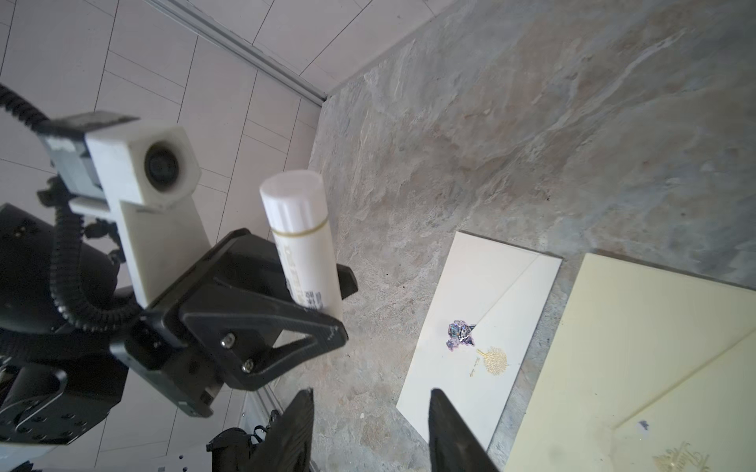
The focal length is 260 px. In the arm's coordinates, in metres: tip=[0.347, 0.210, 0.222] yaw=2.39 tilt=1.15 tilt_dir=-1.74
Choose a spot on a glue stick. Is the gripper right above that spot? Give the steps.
Glue stick: pixel (292, 192)
Where the gripper would land: (557, 386)
Gap right in the image ≈ 0.003 m
Gap up in the image ≈ 0.069 m
Image right, in the arm's axes = (cos(yaw), sin(yaw)) = (cos(2.39), sin(2.39)) = (-0.731, 0.683)
Image up, in the arm's axes = (-sin(yaw), cos(yaw)) = (-0.683, -0.731)
Move = gap right * image right + gap up * image up = 0.003 * (-0.731, 0.683) + 0.069 * (-0.683, -0.731) = (-0.049, -0.048) m
Goal = tip + move = (0.347, 0.210) + (-0.049, -0.048) = (0.298, 0.162) m
Length of the move = sqrt((-0.049)^2 + (-0.048)^2) = 0.069 m
Lined up (within 0.02 m)? 0.069 >= 0.02, so no
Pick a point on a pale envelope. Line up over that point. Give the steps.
Pale envelope: pixel (497, 279)
Where the gripper would land: (557, 386)
Gap right in the image ≈ -0.029 m
Gap up in the image ≈ 0.091 m
Image right, in the arm's axes = (cos(yaw), sin(yaw)) = (cos(2.39), sin(2.39)) = (-0.731, 0.683)
Image up, in the arm's axes = (-sin(yaw), cos(yaw)) = (-0.683, -0.731)
Move = gap right * image right + gap up * image up = -0.029 * (-0.731, 0.683) + 0.091 * (-0.683, -0.731) = (-0.041, -0.086) m
Goal = tip + move = (0.347, 0.210) + (-0.041, -0.086) = (0.306, 0.124) m
Length of the move = sqrt((-0.041)^2 + (-0.086)^2) = 0.095 m
Lined up already (within 0.02 m)? 0.095 >= 0.02, so no
